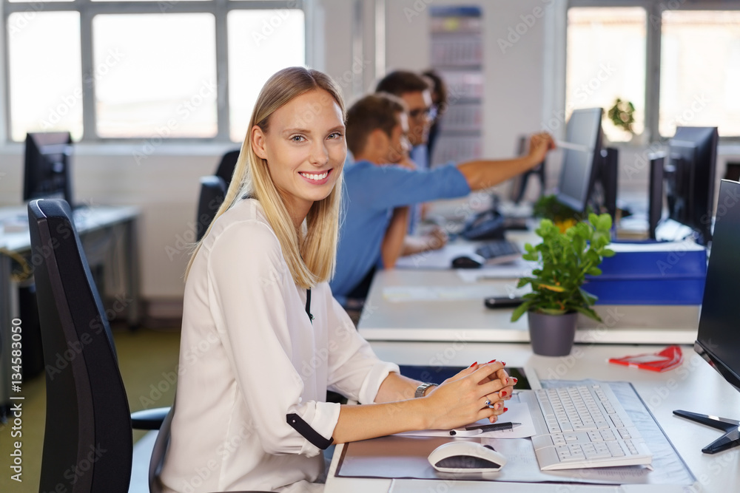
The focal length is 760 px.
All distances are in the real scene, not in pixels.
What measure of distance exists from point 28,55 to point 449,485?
5.32 metres

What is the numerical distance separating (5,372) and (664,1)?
5.16 m

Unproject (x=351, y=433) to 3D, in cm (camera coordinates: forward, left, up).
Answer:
(124, 3, -30)

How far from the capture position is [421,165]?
176 inches

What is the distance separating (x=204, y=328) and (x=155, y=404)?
7.66 ft

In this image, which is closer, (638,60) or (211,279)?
(211,279)

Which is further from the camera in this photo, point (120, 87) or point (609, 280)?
point (120, 87)

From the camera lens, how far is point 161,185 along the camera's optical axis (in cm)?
523

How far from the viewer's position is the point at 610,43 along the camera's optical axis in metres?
5.87

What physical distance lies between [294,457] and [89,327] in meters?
0.44

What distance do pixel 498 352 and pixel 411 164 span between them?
2006 millimetres

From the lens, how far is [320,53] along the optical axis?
17.9ft

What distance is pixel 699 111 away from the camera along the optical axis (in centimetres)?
600

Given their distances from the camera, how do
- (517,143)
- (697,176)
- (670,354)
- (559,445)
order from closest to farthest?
1. (559,445)
2. (670,354)
3. (697,176)
4. (517,143)

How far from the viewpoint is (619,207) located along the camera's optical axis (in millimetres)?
4203

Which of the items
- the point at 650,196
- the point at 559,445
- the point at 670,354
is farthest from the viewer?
the point at 650,196

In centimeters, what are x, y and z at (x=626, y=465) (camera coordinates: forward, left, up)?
(112, -38, -32)

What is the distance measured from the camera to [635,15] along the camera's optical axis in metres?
5.82

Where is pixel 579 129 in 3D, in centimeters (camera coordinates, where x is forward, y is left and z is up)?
(283, -78, 43)

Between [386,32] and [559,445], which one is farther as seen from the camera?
[386,32]

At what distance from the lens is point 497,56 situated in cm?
554

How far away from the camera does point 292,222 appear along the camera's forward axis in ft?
4.75

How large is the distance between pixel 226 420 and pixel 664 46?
18.1 ft
